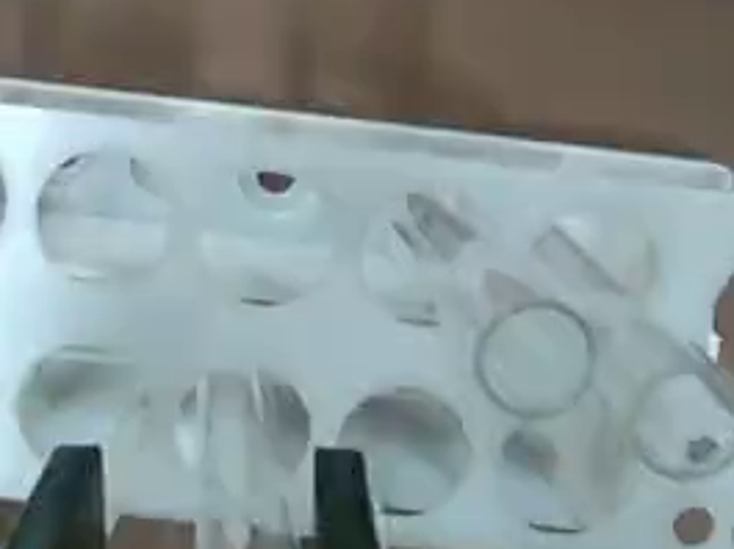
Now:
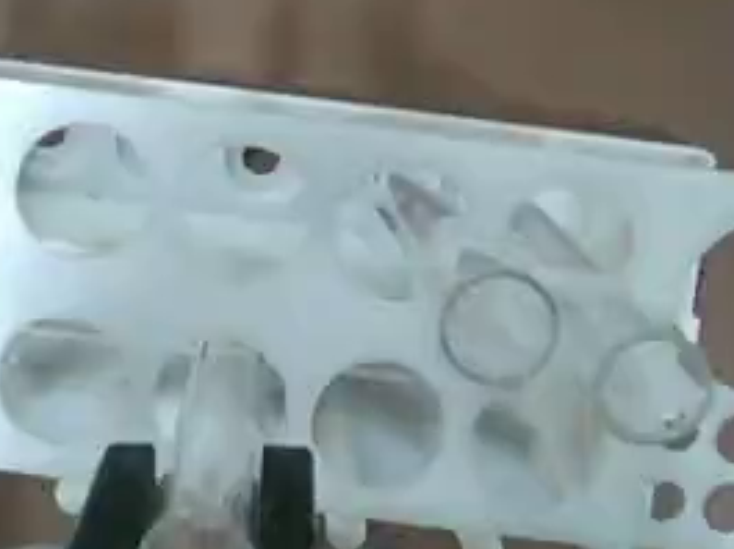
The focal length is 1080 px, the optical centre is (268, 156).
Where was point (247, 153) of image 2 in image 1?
[262, 175]
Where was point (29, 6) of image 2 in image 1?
[39, 28]
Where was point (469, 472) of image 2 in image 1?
[496, 499]
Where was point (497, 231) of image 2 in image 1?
[521, 254]
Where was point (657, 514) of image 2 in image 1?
[686, 539]
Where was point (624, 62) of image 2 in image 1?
[640, 77]
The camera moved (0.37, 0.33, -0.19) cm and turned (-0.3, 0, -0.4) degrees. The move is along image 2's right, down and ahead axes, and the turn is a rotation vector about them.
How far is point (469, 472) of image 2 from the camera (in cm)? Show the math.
Match in image 1: (496, 499)
Lens distortion: small
Corrected for the turn = (496, 499) rotated by (0.3, 0, 0.4) degrees = (493, 494)
Shift in x = 493 - 469 = 24 px
Pixels from centre = 493 - 268 = 225 px
Depth = (focal length * move right - pixels from centre * move ahead) / shift = (1080 * 0.37 - 225 * (-0.19)) / 24 = (399.6 - (-42.75)) / 24 = 442.35 / 24 = 18.4 cm
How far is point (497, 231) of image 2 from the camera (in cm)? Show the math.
Match in image 1: (521, 254)
Lens distortion: small
Corrected for the turn = (521, 254) rotated by (0.3, 0, 0.4) degrees = (520, 250)
Shift in x = 520 - 497 = 23 px
Pixels from centre = 520 - 268 = 252 px
Depth = (focal length * move right - pixels from centre * move ahead) / shift = (1080 * 0.37 - 252 * (-0.19)) / 23 = (399.6 - (-47.88)) / 23 = 447.48 / 23 = 19.5 cm
